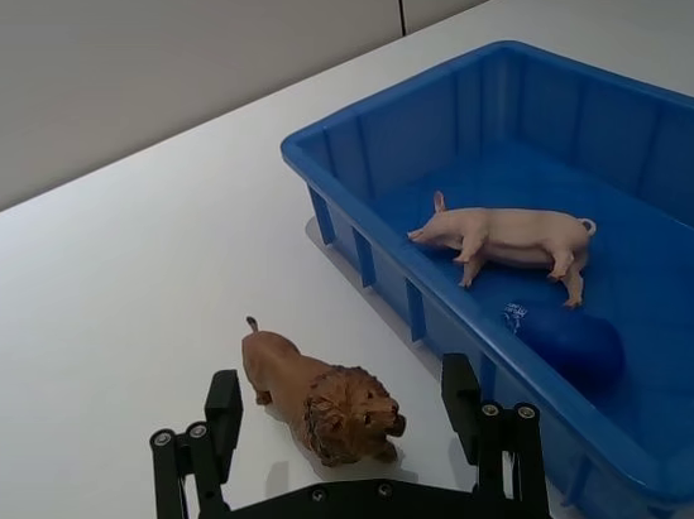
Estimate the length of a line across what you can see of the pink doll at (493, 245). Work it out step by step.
Actual size ~ 8.9 cm
Opposite edges: (413, 230), (586, 263)
Apparent size = sqrt((586 - 413)**2 + (263 - 230)**2) = 176 px
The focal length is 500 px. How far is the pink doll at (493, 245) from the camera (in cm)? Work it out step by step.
Depth = focal length * actual size / apparent size = 500 * 8.9 / 176 = 25.3 cm
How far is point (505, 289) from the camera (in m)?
0.26
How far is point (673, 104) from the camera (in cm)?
24.5
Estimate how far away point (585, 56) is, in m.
0.44
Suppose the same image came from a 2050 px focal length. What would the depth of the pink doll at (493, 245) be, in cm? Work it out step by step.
Depth = focal length * actual size / apparent size = 2050 * 8.9 / 176 = 103.7 cm
